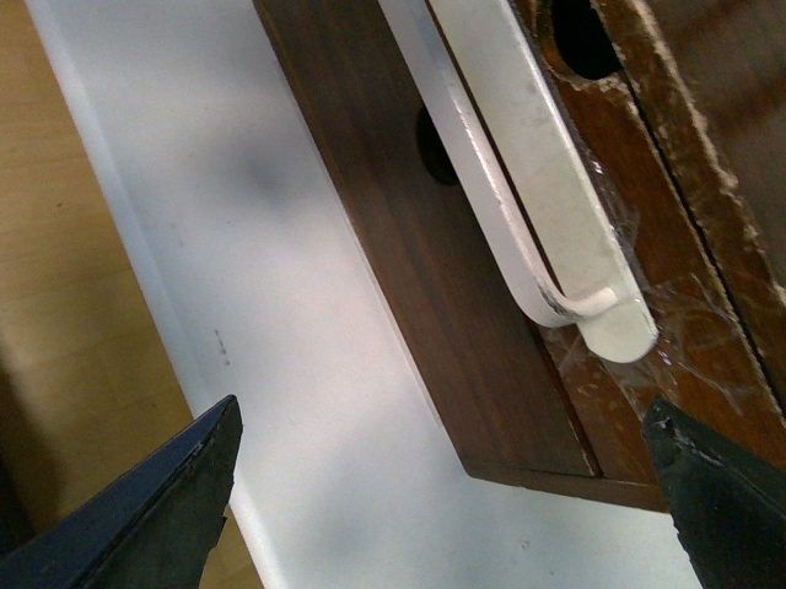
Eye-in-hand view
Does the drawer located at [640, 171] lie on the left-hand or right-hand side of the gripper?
right
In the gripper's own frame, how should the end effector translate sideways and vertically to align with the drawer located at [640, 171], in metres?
right 0.068 m, then up 0.029 m
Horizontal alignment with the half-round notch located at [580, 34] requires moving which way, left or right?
right
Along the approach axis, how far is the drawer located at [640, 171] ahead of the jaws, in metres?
around 0.075 m
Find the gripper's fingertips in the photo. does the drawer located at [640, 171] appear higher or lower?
higher
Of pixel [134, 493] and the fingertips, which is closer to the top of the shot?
the fingertips
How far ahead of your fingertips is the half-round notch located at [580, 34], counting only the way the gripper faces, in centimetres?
around 11.0 cm
